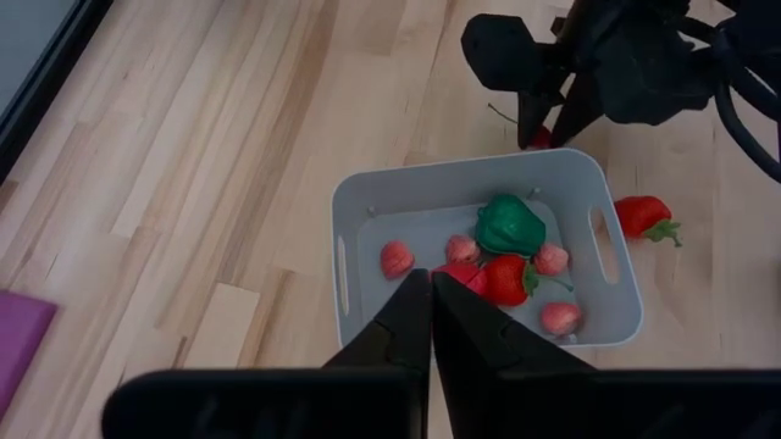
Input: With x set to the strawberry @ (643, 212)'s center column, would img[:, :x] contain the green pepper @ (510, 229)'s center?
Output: Yes
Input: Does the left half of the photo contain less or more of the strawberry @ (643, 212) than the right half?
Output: Less
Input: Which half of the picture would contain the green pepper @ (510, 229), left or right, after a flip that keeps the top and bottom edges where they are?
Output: Left
